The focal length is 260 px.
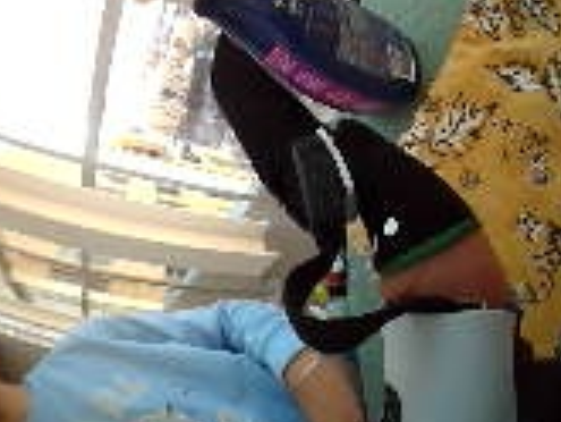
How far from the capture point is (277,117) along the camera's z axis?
0.609 meters

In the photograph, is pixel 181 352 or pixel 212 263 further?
pixel 212 263

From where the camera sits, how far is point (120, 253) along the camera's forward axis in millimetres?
1235

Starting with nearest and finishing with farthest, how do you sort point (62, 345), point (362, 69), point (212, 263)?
point (362, 69), point (62, 345), point (212, 263)

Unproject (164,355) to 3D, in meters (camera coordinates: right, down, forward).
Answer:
(-0.161, 0.237, 0.377)

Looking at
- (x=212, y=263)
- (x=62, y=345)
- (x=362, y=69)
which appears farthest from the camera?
(x=212, y=263)

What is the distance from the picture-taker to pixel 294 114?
61.2 cm

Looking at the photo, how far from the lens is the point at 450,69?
0.653 feet

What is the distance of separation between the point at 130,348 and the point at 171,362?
0.242ft

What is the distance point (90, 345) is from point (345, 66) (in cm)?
53.8

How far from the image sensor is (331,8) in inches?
6.74

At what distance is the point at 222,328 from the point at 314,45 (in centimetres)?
46.4

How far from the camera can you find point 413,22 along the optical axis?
0.224 meters

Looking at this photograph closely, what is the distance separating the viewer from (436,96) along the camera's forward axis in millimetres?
211

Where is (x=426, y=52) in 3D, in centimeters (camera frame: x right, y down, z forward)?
(15.3, -13.9, 21.8)

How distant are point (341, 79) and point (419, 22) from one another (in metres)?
0.130

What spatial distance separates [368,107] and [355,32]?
0.070 m

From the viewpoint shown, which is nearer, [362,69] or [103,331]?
[362,69]

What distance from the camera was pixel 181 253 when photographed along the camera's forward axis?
134.8 cm

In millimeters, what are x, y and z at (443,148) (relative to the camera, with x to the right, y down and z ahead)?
(143, -44, 214)

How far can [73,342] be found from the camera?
0.367m

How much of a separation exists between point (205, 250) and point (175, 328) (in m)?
0.953
